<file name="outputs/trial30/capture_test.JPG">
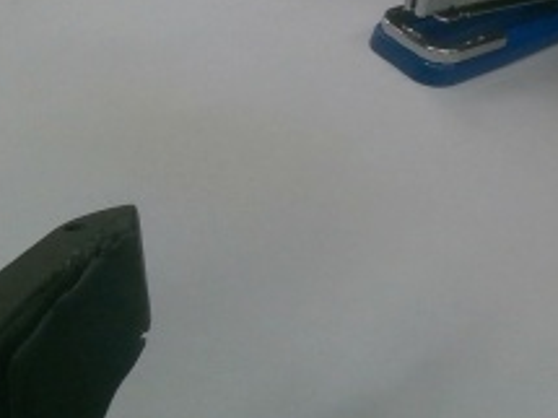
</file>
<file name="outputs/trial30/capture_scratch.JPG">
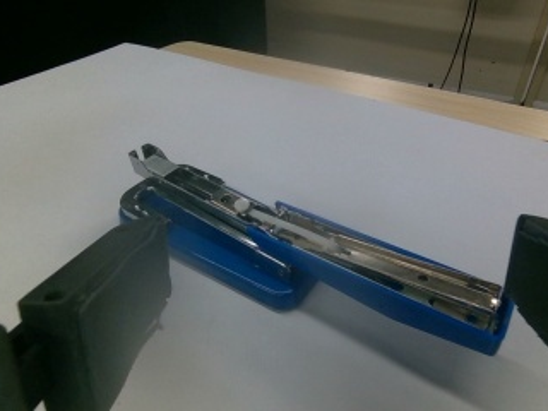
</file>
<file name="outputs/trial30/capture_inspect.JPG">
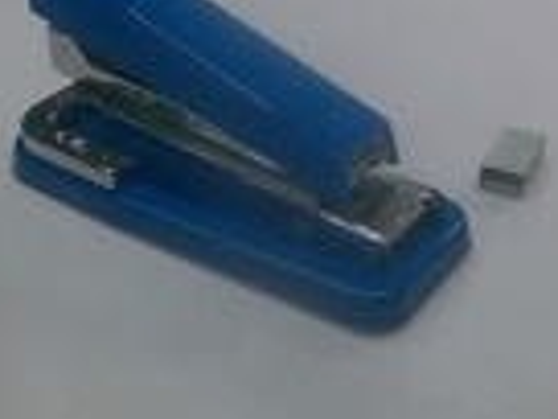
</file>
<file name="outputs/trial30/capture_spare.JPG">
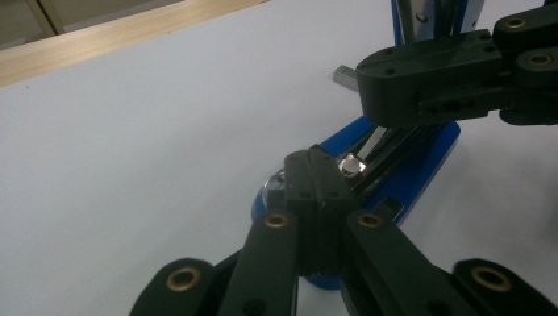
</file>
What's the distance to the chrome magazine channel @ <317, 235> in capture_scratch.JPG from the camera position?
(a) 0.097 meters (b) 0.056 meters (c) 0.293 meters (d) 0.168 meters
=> d
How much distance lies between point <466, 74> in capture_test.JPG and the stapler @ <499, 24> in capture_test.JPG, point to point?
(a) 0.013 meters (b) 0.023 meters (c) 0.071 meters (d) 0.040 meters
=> d
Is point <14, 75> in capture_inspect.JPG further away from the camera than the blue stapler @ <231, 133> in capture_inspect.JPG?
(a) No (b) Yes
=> b
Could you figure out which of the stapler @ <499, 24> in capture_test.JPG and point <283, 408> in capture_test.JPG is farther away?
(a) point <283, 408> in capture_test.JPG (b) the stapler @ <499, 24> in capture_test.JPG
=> b
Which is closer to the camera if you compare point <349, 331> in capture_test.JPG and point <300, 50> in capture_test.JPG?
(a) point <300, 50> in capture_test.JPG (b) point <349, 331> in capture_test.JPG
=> b
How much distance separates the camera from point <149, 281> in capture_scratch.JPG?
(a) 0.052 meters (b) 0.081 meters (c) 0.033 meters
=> b
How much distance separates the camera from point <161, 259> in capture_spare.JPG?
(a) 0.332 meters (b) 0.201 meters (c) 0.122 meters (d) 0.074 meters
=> c
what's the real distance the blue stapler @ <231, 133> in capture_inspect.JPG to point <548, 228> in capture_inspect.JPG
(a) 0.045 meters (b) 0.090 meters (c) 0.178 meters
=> b
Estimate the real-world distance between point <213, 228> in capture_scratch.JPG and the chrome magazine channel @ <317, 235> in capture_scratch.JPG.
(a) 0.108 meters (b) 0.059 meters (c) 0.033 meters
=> b
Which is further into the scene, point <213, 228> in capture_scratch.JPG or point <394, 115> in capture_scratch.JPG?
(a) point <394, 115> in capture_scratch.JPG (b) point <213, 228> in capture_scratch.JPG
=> a
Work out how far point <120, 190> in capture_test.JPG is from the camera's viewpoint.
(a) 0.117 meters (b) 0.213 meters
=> b
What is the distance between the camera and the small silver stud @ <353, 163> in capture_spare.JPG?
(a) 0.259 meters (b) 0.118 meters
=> b
